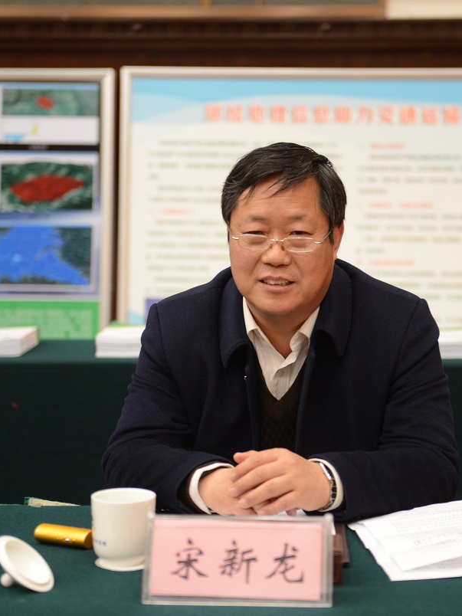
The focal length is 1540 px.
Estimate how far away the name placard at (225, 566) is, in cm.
167.1
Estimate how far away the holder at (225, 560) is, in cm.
167.1
